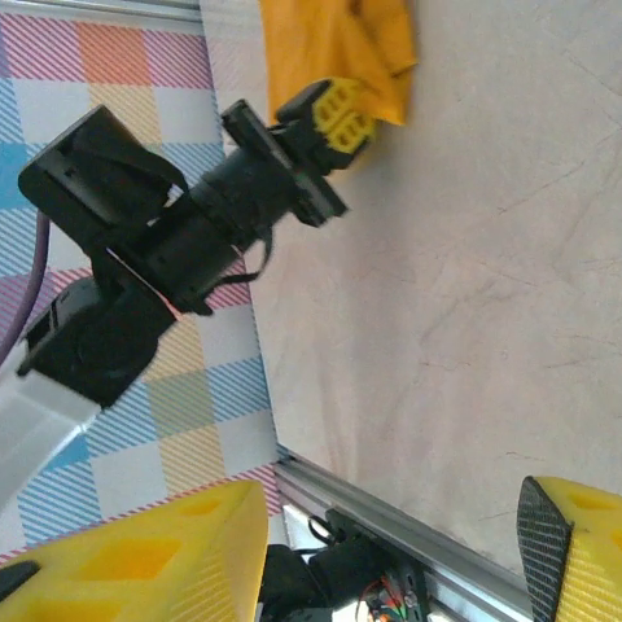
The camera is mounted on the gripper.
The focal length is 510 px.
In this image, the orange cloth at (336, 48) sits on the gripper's left.
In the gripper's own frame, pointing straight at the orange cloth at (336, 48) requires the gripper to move up.
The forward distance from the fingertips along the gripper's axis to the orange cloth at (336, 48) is 35.1 centimeters.
